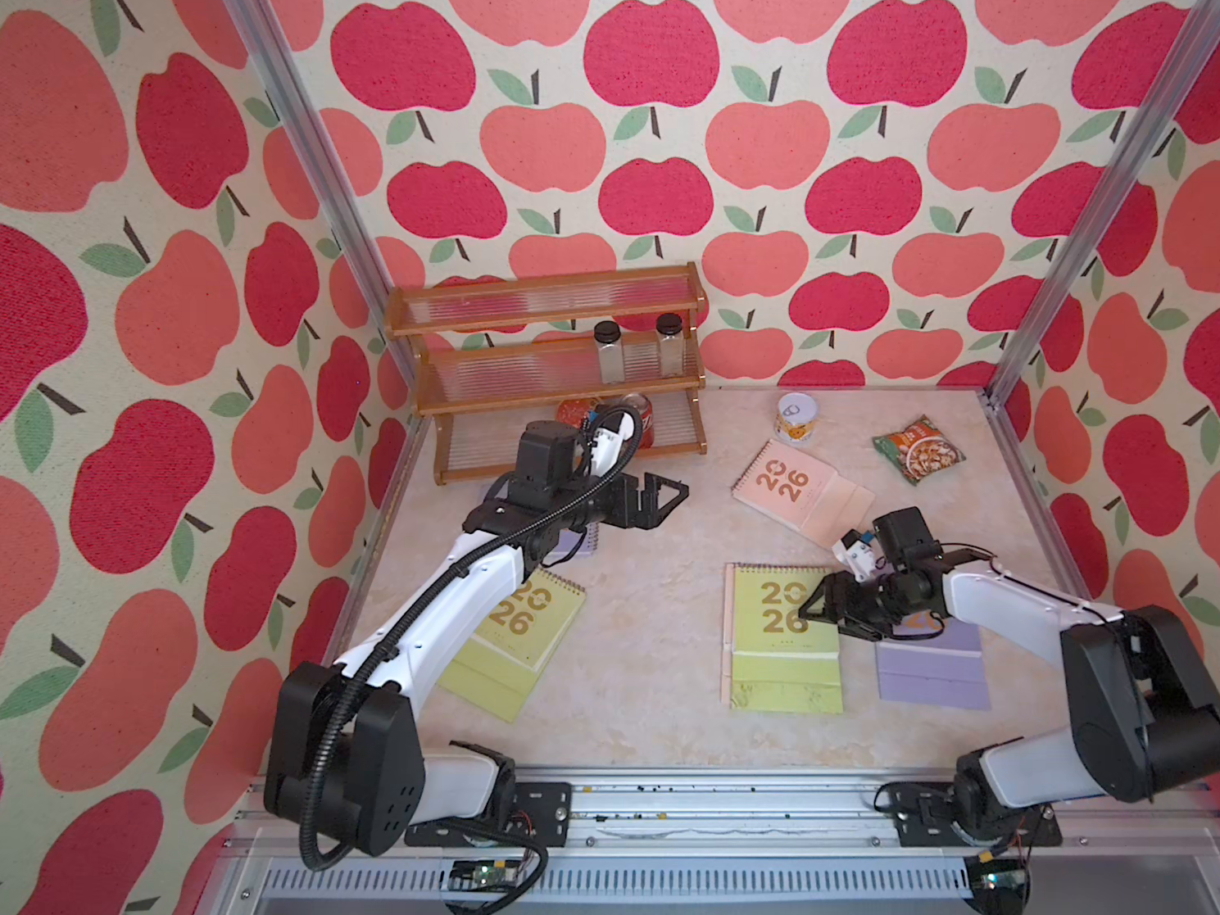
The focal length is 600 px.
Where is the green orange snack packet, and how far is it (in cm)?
(919, 450), 109.3 cm
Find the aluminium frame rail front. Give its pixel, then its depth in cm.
(637, 820), 76.5 cm
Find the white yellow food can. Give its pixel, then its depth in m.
(796, 412), 1.113 m
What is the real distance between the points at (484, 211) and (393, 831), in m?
0.863
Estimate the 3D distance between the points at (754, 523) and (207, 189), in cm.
86.9
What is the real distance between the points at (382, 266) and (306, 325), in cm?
21.2
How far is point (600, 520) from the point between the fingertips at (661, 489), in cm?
11.9
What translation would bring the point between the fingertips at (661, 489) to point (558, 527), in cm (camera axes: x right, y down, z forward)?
-10.6, 2.9, -17.0
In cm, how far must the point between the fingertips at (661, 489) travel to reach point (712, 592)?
23.6
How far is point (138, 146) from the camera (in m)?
0.600
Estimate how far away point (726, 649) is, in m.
0.882
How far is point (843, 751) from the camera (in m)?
0.803
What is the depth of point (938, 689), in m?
0.858
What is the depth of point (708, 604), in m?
0.937
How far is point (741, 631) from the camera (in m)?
0.889
